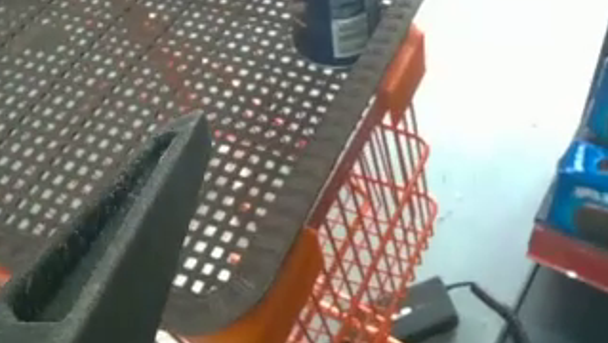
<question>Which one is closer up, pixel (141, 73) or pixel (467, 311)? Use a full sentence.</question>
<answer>Comparing pixel (141, 73) with pixel (467, 311), the nearer to the camera is pixel (141, 73).</answer>
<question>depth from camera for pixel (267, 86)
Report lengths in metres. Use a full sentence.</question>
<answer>The distance from the camera to pixel (267, 86) is 0.430 m.</answer>
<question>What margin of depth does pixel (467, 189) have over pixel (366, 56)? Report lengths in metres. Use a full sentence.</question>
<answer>From the camera, pixel (467, 189) is more distant than pixel (366, 56) by 0.995 m.</answer>
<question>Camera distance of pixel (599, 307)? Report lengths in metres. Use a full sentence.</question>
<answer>The z-distance from the camera to pixel (599, 307) is 1.025 m.</answer>
